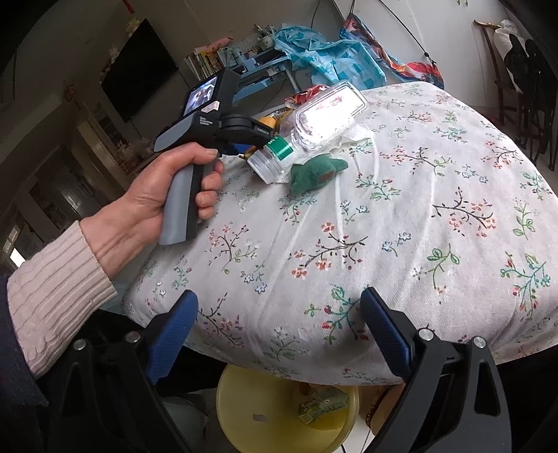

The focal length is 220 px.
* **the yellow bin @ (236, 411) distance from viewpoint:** 0.270m.
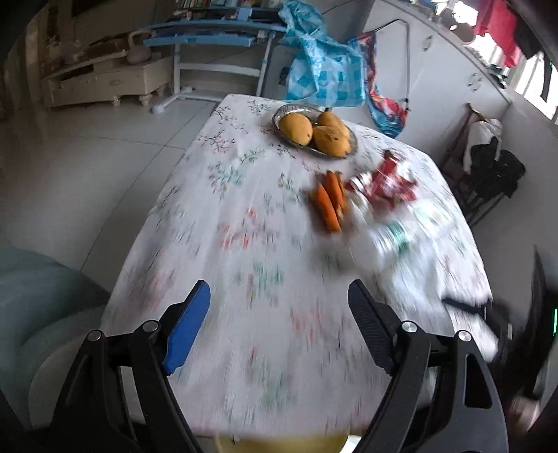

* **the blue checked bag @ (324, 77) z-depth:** 0.886m.
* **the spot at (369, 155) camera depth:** 0.353m.
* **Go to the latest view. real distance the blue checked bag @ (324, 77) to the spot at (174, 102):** 0.989m.
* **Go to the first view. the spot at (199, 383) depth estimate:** 0.308m.
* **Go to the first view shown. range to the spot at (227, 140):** 0.216m.
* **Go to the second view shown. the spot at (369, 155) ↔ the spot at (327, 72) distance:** 0.841m.
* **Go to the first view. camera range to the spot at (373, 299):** 0.097m.
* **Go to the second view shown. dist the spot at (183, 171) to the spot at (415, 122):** 1.457m.
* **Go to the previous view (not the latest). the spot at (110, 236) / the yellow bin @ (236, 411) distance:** 0.336m.
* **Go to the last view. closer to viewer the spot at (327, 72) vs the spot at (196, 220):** The spot at (196, 220).
